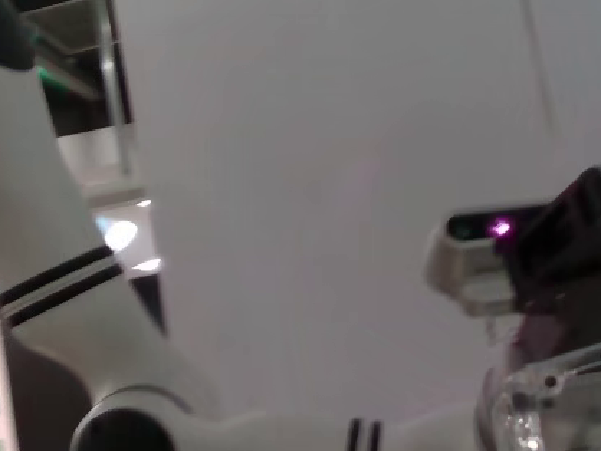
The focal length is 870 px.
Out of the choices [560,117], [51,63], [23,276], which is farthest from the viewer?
[51,63]

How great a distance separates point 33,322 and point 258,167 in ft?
0.931

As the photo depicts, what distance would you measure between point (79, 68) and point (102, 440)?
12.078 ft

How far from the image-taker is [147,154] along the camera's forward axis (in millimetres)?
783

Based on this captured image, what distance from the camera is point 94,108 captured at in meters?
4.463

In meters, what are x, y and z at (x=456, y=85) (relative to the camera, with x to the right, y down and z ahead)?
(0.134, -0.121, 0.740)

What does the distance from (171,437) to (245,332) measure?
224 mm

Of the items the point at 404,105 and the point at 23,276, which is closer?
the point at 23,276

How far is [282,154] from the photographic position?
762 mm

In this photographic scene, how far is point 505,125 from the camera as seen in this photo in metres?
0.730

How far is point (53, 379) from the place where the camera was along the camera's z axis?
4.688 meters

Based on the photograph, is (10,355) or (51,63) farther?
(10,355)

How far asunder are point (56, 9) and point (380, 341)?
3.069 metres

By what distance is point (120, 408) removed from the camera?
53.1 centimetres

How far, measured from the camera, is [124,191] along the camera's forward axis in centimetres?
438.4

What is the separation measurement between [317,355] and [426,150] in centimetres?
19.9

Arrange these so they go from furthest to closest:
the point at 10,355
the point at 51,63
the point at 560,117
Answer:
the point at 10,355, the point at 51,63, the point at 560,117

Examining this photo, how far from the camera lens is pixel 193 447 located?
54.1 cm

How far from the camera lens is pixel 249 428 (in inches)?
21.99

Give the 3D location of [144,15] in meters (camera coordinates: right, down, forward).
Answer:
(-0.140, -0.190, 0.798)

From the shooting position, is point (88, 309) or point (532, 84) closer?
point (88, 309)

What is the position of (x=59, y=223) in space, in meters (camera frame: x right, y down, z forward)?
(-0.141, -0.001, 0.528)

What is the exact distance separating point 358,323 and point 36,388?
4282mm
